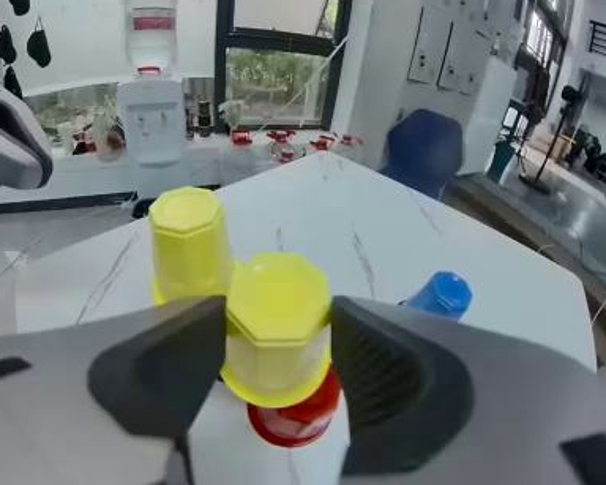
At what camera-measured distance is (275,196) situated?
0.437 metres

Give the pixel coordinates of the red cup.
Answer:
(302, 416)

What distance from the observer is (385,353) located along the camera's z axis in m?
0.084

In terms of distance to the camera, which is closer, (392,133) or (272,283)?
(272,283)

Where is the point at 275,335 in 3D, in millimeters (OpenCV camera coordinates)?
(-12, 42, 108)

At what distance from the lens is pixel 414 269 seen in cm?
35.7

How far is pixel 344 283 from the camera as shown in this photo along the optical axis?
1.055 ft

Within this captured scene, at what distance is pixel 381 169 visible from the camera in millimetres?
1456

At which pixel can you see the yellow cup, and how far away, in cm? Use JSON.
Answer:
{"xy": [276, 326], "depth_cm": 10.9}

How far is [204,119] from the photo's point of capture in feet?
4.602

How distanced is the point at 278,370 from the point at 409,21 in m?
1.589

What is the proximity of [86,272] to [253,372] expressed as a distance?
0.905 ft

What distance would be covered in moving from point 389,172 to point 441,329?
4.876 ft

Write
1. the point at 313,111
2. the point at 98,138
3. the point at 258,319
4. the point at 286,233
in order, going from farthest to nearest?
1. the point at 313,111
2. the point at 98,138
3. the point at 286,233
4. the point at 258,319

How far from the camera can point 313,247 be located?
0.360 m

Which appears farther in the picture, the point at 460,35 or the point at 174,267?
the point at 460,35

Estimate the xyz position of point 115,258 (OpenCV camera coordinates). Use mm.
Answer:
(-248, 34, 271)

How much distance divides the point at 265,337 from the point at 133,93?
1188 millimetres

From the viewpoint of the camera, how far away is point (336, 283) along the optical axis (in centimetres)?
32.0
